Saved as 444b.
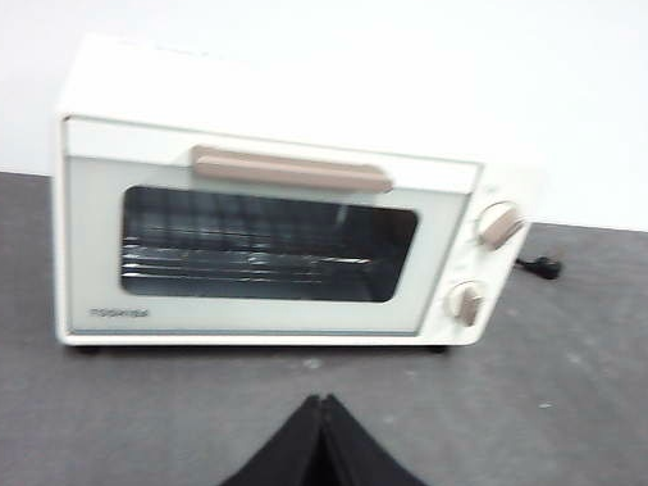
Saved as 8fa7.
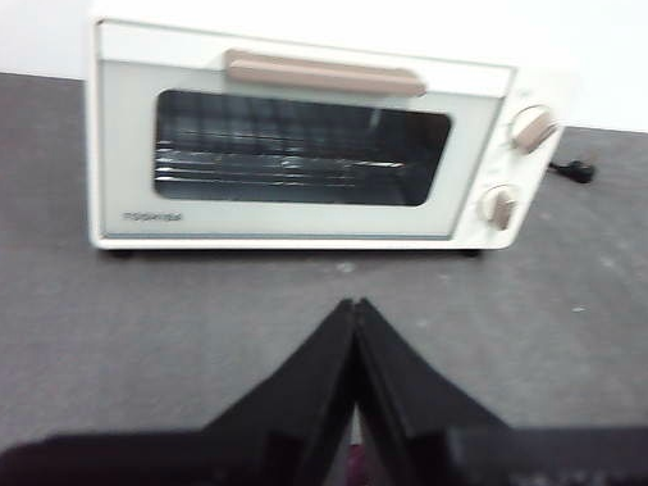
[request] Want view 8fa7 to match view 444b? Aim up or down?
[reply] Up.
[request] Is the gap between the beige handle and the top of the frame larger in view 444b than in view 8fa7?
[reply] Yes.
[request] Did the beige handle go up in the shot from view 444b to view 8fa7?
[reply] Yes.
